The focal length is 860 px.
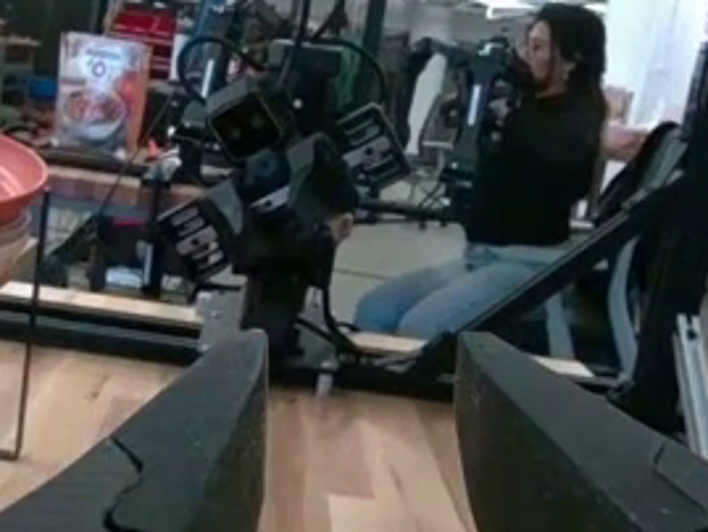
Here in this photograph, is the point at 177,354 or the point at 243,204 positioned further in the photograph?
the point at 177,354

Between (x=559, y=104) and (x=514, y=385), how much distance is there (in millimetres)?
2043

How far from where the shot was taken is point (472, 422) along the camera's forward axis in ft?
0.323

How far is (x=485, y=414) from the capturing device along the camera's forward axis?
94 mm

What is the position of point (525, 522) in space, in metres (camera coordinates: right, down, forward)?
(0.016, 0.025, 0.085)

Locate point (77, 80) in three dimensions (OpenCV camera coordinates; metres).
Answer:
(-0.693, -0.465, 2.070)

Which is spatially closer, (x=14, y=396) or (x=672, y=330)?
(x=14, y=396)

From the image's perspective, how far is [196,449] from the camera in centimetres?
7.2

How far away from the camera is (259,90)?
1.990 ft

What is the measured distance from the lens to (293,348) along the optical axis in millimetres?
777

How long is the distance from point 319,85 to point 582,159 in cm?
149.0

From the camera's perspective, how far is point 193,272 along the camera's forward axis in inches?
24.70

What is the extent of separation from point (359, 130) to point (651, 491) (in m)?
0.555

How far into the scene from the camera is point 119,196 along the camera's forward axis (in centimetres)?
174.9

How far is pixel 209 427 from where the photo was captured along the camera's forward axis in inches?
3.02

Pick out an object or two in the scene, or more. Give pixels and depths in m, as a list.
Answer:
- seated person (517, 193): 2.027 m

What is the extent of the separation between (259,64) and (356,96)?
8.2cm

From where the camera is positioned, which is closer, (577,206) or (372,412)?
(372,412)
